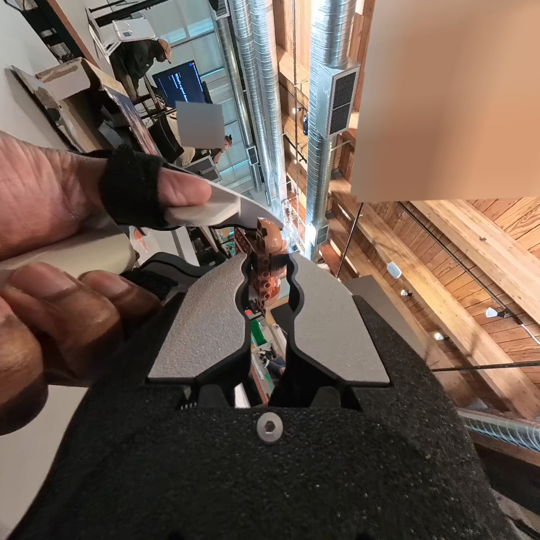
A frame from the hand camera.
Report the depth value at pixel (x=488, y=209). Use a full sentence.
The estimated depth of pixel (x=488, y=209) from the camera is 2.337 meters.

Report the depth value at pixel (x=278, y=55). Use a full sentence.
The estimated depth of pixel (x=278, y=55) from the camera is 4.316 meters.

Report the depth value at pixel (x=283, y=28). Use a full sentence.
The estimated depth of pixel (x=283, y=28) from the camera is 4.009 meters.

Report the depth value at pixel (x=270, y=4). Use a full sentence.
The estimated depth of pixel (x=270, y=4) from the camera is 3.436 meters.

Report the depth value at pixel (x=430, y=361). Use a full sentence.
The estimated depth of pixel (x=430, y=361) from the camera is 4.194 meters.

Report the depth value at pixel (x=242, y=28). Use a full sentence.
The estimated depth of pixel (x=242, y=28) from the camera is 4.042 meters.

